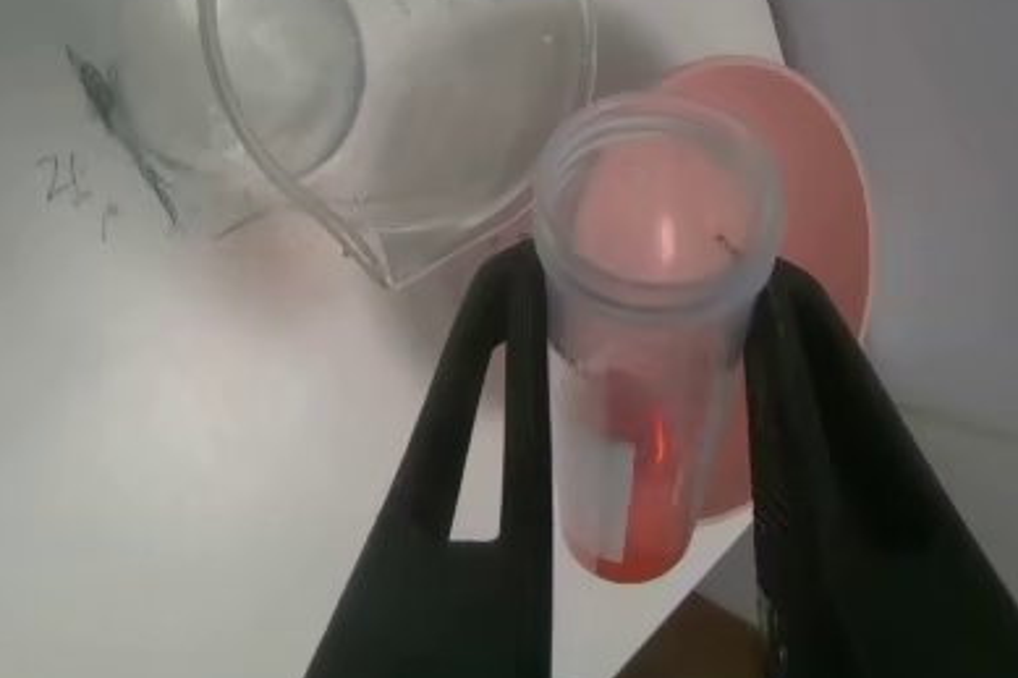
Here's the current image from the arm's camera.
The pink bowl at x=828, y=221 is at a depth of 31 cm.
